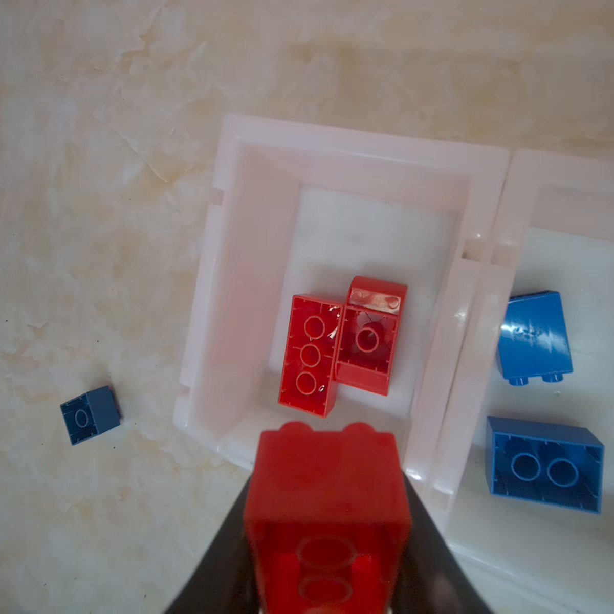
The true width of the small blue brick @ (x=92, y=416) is 4 centimeters.
